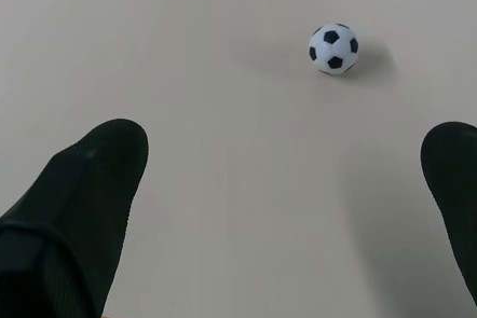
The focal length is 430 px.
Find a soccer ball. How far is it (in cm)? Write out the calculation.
Location: (332, 42)
Endpoints: (333, 24), (333, 73)
Span in the image = 73 - 24 = 49 px
Actual span ≈ 2.3 cm
Distance from the camera = focal length × actual span / span in the image = 430 × 2.3 / 49 = 20.2 cm
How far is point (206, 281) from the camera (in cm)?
15.0
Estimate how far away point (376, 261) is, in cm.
14.4
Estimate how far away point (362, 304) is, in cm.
13.7
